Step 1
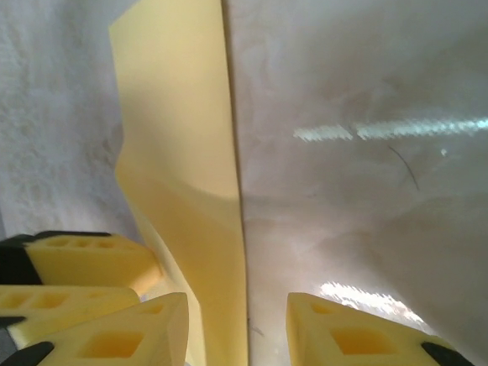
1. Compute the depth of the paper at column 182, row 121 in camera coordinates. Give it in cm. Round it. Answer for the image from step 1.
15 cm.
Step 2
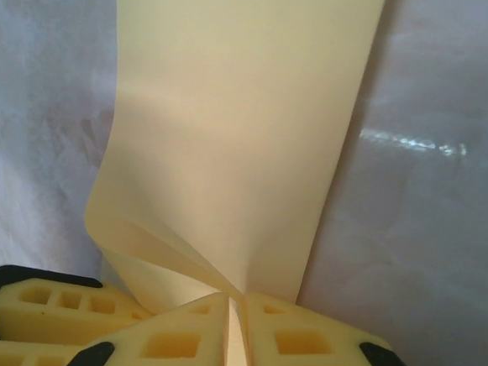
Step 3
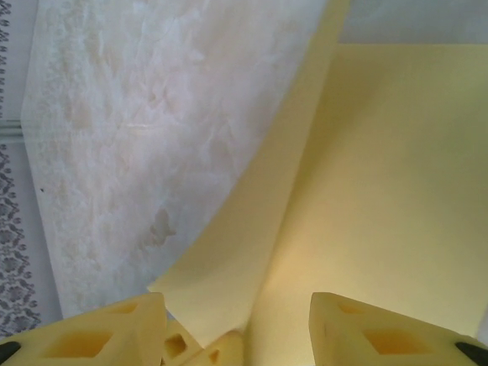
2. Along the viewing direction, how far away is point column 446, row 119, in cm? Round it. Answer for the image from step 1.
8 cm.
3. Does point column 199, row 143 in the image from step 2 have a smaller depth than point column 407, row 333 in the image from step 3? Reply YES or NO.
NO.
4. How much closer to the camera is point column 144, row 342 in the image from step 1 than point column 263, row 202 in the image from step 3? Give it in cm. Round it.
12 cm.
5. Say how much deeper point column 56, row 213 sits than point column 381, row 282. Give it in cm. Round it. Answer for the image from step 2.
10 cm.
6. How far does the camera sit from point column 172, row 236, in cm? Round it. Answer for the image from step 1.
17 cm.
